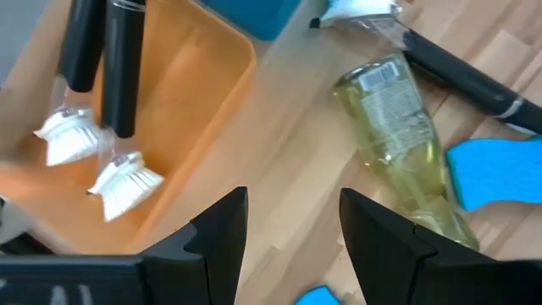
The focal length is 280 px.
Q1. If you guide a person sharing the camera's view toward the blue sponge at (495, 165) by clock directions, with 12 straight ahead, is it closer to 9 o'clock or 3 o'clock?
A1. 3 o'clock

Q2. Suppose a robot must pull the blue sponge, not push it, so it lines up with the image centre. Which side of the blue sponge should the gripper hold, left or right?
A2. left

